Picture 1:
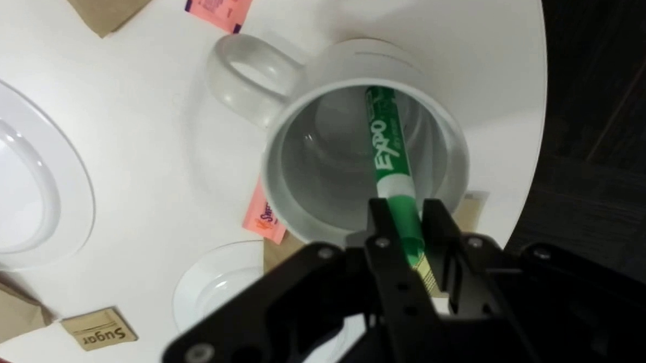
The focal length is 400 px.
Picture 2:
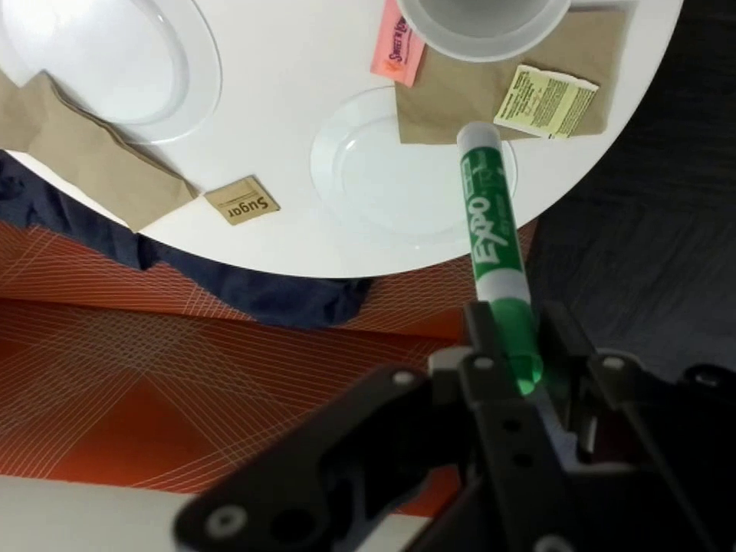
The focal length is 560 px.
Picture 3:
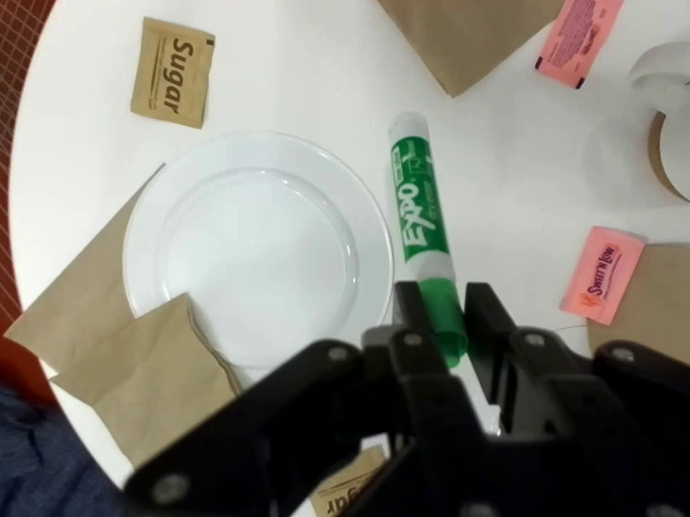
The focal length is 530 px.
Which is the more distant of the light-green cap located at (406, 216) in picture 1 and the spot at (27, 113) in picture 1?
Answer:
The spot at (27, 113) in picture 1
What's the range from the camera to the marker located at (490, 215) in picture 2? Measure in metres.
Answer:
Approximately 0.197 m
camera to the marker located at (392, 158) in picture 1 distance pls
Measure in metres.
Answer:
Approximately 0.186 m
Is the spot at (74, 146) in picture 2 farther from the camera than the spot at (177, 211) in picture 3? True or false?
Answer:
True
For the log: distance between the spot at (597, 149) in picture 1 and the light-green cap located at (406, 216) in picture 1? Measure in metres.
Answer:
Approximately 1.133 m
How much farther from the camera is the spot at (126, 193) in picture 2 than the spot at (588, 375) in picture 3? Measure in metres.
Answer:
0.453 m
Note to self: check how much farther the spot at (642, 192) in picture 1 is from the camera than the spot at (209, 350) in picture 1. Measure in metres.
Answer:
Approximately 1.016 m
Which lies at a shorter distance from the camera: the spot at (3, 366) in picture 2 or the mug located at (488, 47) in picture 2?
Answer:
The mug located at (488, 47) in picture 2
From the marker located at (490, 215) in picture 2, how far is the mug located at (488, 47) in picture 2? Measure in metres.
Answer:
Approximately 0.146 m
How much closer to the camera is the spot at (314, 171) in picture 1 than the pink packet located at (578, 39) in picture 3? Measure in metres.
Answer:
0.105 m
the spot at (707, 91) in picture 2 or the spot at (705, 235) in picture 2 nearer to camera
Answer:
The spot at (707, 91) in picture 2
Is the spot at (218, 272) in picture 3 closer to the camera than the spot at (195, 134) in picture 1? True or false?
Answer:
False
